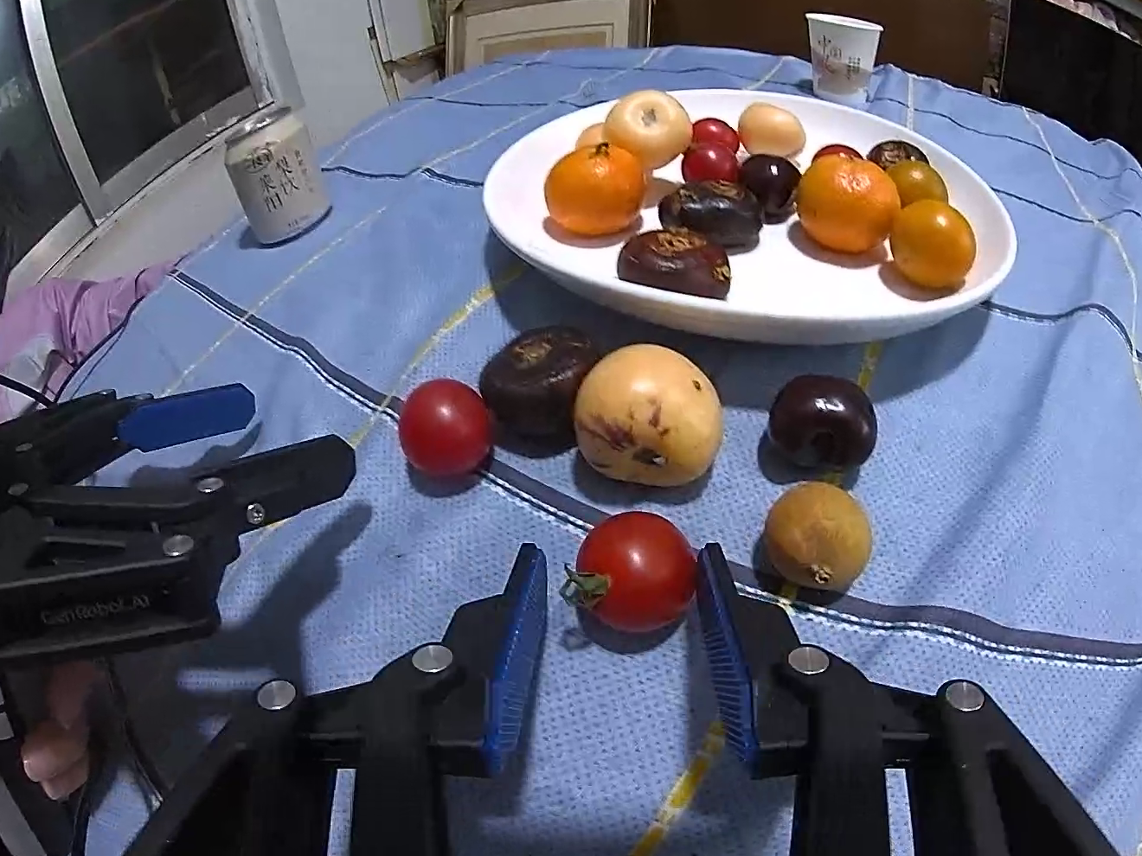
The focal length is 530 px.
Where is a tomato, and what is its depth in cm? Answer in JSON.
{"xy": [638, 571], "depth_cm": 11.4}
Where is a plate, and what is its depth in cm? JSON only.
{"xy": [949, 308], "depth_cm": 14.8}
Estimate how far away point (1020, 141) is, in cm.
35.9
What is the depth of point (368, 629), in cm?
13.4
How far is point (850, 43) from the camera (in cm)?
35.1
